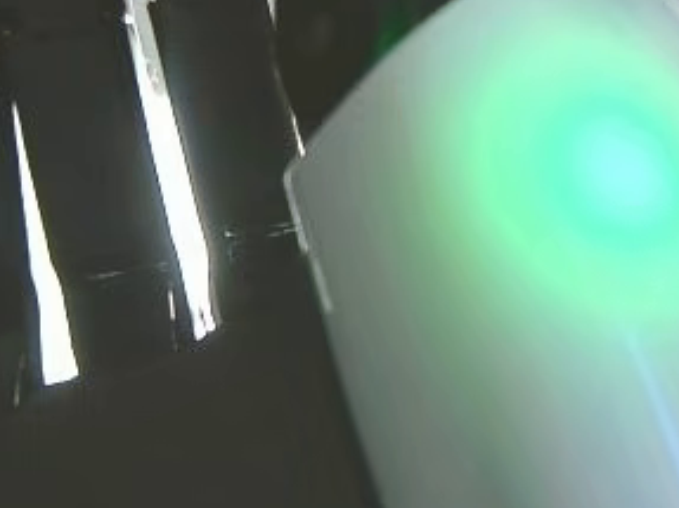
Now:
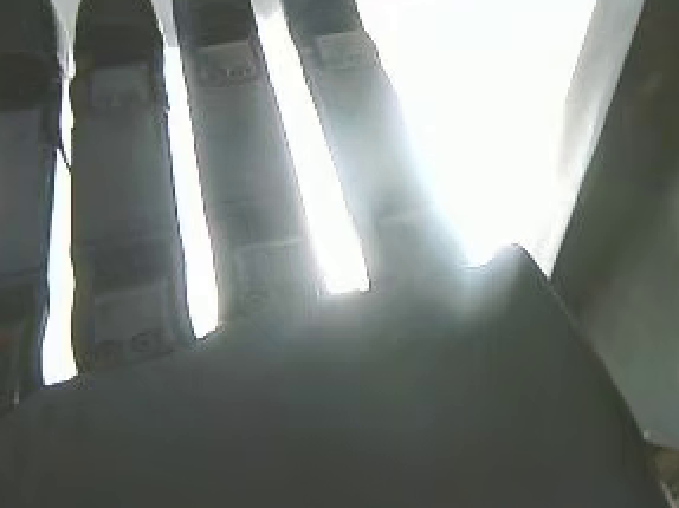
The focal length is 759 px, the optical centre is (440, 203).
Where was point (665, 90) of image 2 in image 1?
out of view
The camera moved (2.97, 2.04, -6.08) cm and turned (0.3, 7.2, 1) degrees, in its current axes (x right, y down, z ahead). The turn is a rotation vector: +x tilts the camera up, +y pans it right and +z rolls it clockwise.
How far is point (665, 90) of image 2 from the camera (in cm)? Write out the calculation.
Match in image 1: out of view, so can't triangulate
Depth by eye: about 89.4 cm
